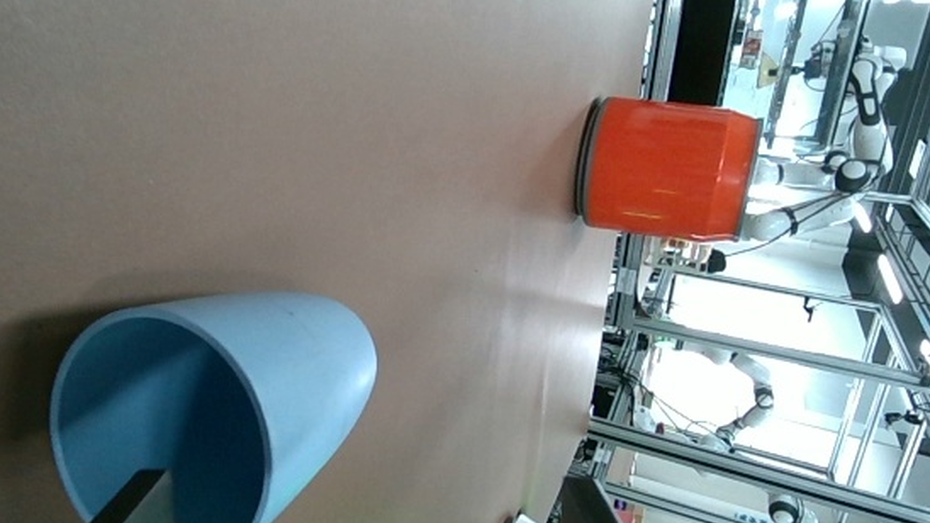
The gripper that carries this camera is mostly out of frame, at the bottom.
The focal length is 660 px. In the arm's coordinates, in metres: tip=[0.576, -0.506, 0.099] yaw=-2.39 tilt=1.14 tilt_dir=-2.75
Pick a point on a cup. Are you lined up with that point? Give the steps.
Cup: pixel (228, 411)
Spot straight below the gripper: (265, 475)
Gap right in the picture ≈ 0.044 m, after correcting for the viewing angle (in raw pixels, the point is left of the landing spot)
Gap up in the picture ≈ -0.025 m, after correcting for the viewing angle (in raw pixels, the point is above the landing spot)
Picture right, in the arm's axes = (cos(yaw), sin(yaw)) = (cos(-2.39), sin(-2.39)) = (-0.731, -0.683)
Picture up, in the arm's axes = (-sin(yaw), cos(yaw)) = (0.683, -0.731)
Move = gap right × picture right + gap up × picture up = 0.044 × (-0.731, -0.683) + (-0.025) × (0.683, -0.731) = (-0.049, -0.012) m
Target = tip + move = (0.576, -0.506) + (-0.049, -0.012) = (0.527, -0.518) m
Length of the move = √((-0.049)² + (-0.012)²) = 0.050 m
Lined up (within 0.02 m)? 0.050 ≥ 0.02, so no
